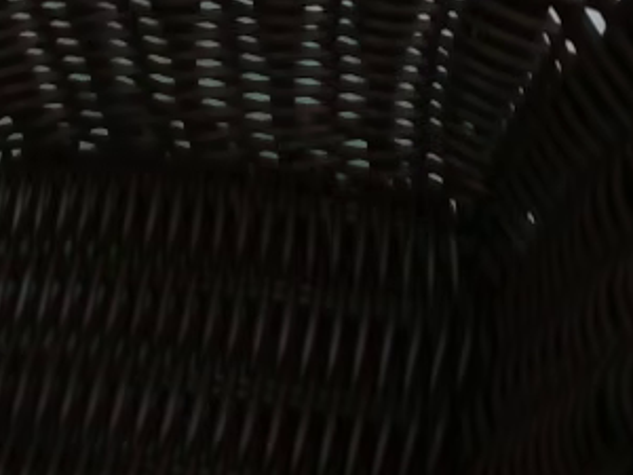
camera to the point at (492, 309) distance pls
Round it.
30 centimetres.
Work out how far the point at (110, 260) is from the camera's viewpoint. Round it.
31 centimetres.
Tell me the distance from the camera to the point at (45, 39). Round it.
29 centimetres.
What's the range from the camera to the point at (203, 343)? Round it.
30 centimetres.
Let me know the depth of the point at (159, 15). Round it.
28 centimetres.
